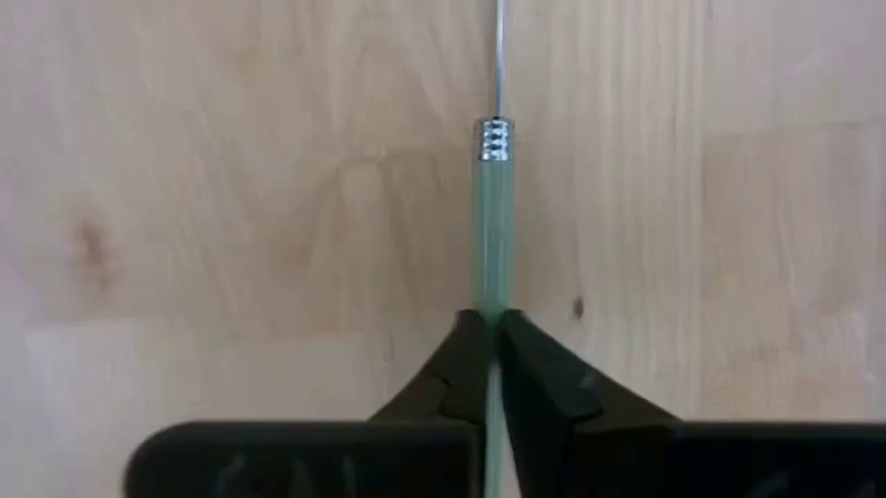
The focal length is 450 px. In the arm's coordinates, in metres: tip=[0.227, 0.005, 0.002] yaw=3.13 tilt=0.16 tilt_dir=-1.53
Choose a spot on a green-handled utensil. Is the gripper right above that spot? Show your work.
Green-handled utensil: at (489, 228)
Spot straight below the gripper: (488, 310)
Offset right in the picture ≈ 0.000 m
Offset up in the picture ≈ 0.022 m
Picture right, in the arm's axes = (cos(yaw), sin(yaw)) = (cos(3.13), sin(3.13)) = (-1.000, 0.012)
Picture up, in the arm's axes = (-sin(yaw), cos(yaw)) = (-0.012, -1.000)
Move = offset right × picture right + offset up × picture up = 0.000 × (-1.000, 0.012) + 0.022 × (-0.012, -1.000) = (0.000, -0.022) m
New position = tip + move = (0.227, 0.005) + (0.000, -0.022) = (0.227, -0.017) m
Length of the move = √(0.000² + (-0.022)²) = 0.022 m
Lined up (within 0.02 m)? 0.022 ≥ 0.02, so no
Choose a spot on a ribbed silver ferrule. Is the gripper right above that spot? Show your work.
Ribbed silver ferrule: at (494, 139)
Spot straight below the gripper: (488, 310)
Offset right in the picture ≈ 0.000 m
Offset up in the picture ≈ 0.045 m
Picture right, in the arm's axes = (cos(yaw), sin(yaw)) = (cos(3.13), sin(3.13)) = (-1.000, 0.012)
Picture up, in the arm's axes = (-sin(yaw), cos(yaw)) = (-0.012, -1.000)
Move = offset right × picture right + offset up × picture up = 0.000 × (-1.000, 0.012) + 0.045 × (-0.012, -1.000) = (-0.001, -0.045) m
New position = tip + move = (0.227, 0.005) + (-0.001, -0.045) = (0.226, -0.040) m
Length of the move = √((-0.001)² + (-0.045)²) = 0.045 m
Lined up (within 0.02 m)? 0.045 ≥ 0.02, so no
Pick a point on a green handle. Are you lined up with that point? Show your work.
Green handle: at (489, 284)
Spot straight below the gripper: (488, 310)
Offset right in the picture ≈ 0.000 m
Offset up in the picture ≈ 0.007 m
Picture right, in the arm's axes = (cos(yaw), sin(yaw)) = (cos(3.13), sin(3.13)) = (-1.000, 0.012)
Picture up, in the arm's axes = (-sin(yaw), cos(yaw)) = (-0.012, -1.000)
Move = offset right × picture right + offset up × picture up = 0.000 × (-1.000, 0.012) + 0.007 × (-0.012, -1.000) = (0.000, -0.007) m
New position = tip + move = (0.227, 0.005) + (0.000, -0.007) = (0.227, -0.002) m
Length of the move = √(0.000² + (-0.007)²) = 0.007 m
Lined up (within 0.02 m)? 0.007 < 0.02, so yes
